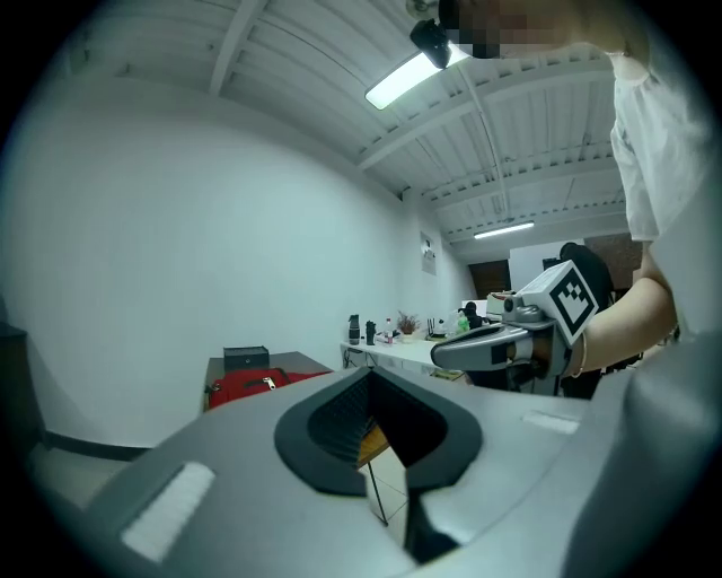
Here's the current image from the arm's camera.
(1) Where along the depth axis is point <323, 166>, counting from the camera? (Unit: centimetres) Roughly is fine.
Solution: 140
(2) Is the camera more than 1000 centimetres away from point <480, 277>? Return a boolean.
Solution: False
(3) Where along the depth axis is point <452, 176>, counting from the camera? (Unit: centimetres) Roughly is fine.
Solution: 200
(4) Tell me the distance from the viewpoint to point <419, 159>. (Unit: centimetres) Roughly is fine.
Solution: 177
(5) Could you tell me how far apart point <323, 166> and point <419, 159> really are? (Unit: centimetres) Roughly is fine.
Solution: 121
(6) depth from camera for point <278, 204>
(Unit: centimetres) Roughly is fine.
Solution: 110
